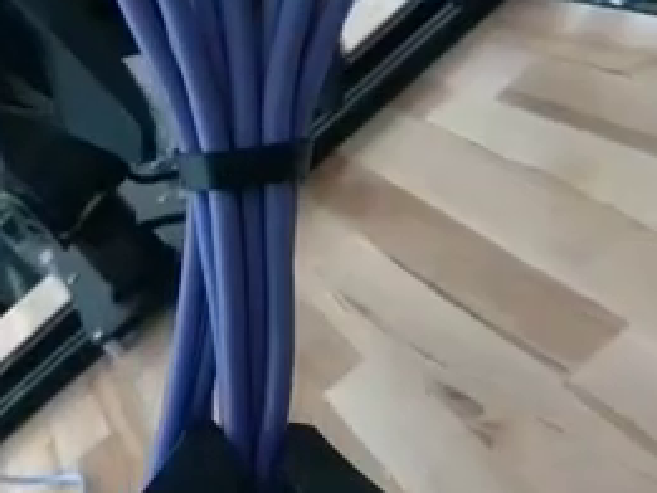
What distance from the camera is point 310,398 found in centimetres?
48.8

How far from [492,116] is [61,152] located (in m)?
0.297

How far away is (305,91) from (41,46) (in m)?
0.118

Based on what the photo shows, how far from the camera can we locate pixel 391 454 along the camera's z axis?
42.9cm

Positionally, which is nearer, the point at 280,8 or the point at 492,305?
the point at 280,8

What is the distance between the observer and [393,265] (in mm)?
534

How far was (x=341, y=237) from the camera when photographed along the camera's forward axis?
586mm

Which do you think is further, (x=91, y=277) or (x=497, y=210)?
(x=91, y=277)

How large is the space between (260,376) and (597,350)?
34.8 centimetres

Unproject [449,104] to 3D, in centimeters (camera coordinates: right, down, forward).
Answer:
(8.4, -10.3, 63.4)

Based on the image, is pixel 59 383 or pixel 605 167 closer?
pixel 605 167

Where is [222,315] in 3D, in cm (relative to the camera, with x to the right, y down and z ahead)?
(-1.2, 0.8, 9.3)

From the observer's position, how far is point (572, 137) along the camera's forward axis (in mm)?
535

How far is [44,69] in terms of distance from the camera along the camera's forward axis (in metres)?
0.193

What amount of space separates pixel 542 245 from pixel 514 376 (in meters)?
0.089

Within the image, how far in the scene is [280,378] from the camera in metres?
0.095

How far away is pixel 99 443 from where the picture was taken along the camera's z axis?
22.01 inches

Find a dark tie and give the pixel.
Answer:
[227,169]
